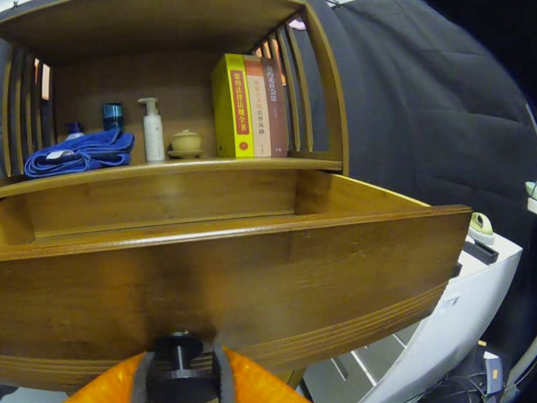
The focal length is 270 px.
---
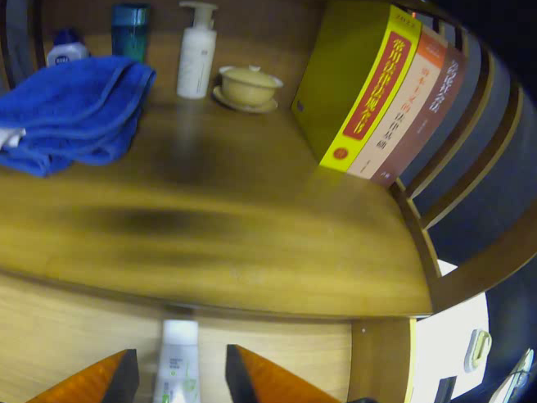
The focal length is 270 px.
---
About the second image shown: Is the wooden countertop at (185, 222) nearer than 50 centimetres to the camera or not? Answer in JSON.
{"answer": true}
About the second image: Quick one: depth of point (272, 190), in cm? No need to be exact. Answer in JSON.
{"answer_cm": 29}
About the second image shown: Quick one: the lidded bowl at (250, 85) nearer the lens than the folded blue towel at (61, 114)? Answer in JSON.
{"answer": false}
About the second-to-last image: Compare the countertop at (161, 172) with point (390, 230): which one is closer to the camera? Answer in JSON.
{"answer": "point (390, 230)"}
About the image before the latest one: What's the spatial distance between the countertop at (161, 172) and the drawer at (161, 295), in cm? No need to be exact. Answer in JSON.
{"answer_cm": 26}
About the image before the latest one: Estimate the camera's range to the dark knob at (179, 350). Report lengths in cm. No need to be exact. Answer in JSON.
{"answer_cm": 12}
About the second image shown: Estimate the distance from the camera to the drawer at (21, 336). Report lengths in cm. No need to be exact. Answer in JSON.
{"answer_cm": 16}
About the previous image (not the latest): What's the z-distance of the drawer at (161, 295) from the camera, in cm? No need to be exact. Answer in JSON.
{"answer_cm": 12}
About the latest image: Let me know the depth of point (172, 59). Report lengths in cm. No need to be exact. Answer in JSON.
{"answer_cm": 37}
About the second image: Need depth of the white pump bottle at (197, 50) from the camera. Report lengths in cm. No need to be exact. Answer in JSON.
{"answer_cm": 33}
